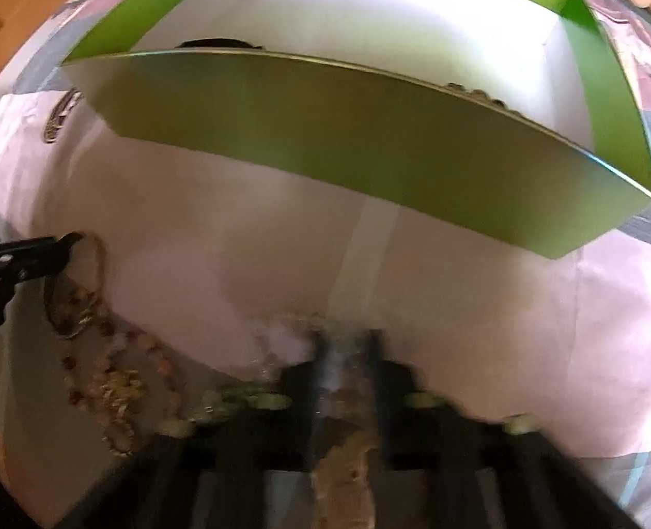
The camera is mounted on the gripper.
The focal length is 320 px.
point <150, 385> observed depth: 5 in
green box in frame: Yes
